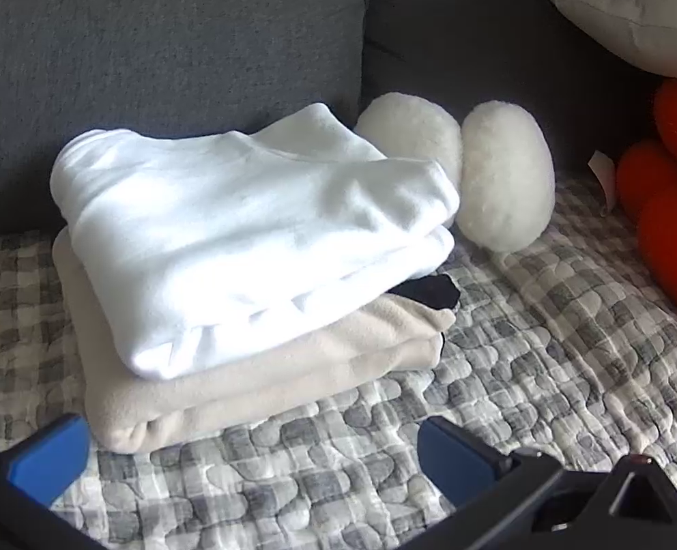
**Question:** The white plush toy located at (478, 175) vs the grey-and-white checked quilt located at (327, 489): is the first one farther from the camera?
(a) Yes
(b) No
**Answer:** a

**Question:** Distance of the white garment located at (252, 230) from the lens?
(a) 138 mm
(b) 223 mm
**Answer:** b

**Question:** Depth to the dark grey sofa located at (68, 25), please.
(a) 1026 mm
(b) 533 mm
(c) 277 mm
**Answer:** c

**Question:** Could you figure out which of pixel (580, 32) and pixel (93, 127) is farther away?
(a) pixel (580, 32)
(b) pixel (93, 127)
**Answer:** a

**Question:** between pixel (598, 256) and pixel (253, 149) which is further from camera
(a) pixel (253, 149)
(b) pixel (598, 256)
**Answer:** b

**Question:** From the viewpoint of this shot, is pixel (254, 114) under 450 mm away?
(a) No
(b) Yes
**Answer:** b

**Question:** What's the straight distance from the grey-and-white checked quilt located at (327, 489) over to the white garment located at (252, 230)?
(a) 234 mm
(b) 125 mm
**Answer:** b

